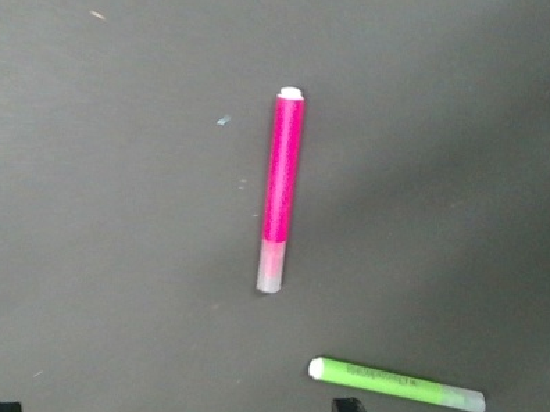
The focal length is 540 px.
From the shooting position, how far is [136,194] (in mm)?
345

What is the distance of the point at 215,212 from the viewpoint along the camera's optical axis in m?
0.355

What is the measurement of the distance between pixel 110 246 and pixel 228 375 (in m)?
0.126

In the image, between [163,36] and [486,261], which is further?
[486,261]

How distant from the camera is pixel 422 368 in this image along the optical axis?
1.315 ft

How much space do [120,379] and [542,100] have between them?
34.1cm

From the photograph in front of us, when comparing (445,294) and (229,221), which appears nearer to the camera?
(229,221)

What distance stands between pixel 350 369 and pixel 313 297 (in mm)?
60

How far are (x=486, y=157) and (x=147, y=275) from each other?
0.238 m

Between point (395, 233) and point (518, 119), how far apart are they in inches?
4.21

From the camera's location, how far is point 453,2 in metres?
0.349

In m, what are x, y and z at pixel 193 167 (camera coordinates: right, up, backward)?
(-0.053, 0.025, -0.346)

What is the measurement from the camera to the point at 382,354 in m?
0.394

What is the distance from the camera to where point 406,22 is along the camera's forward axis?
1.139 feet

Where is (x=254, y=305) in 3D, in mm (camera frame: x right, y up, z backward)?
(-14, -70, -372)

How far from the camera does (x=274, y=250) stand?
0.358 meters

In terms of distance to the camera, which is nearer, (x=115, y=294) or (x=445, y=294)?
(x=115, y=294)

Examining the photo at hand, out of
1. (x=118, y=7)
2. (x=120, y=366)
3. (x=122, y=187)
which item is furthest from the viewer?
(x=120, y=366)

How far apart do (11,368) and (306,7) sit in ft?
1.023

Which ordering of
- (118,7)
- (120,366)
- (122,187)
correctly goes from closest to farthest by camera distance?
(118,7) → (122,187) → (120,366)

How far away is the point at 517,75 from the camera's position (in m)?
0.364

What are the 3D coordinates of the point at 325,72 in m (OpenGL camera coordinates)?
(0.031, 0.083, -0.346)

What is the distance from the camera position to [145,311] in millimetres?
362
